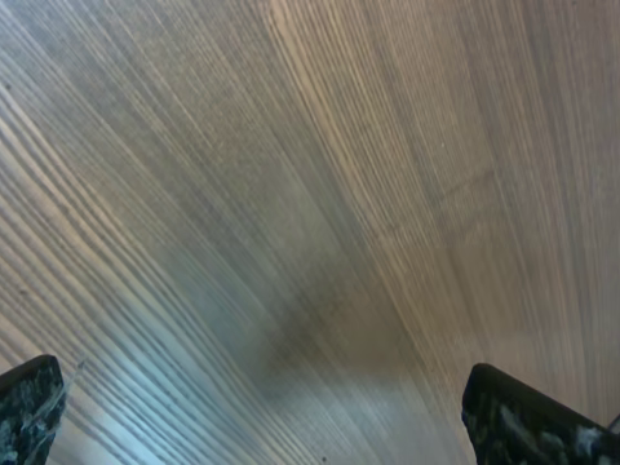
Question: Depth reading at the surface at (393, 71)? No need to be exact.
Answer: About 245 mm.

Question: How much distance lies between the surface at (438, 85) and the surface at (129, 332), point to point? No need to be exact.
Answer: About 244 mm.

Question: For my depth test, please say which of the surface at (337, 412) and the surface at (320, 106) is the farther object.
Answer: The surface at (337, 412).

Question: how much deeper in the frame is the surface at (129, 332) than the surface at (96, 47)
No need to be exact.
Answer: About 70 mm.

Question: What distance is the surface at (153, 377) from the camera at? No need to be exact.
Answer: About 276 mm.

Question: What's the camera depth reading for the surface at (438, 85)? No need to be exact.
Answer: About 259 mm.

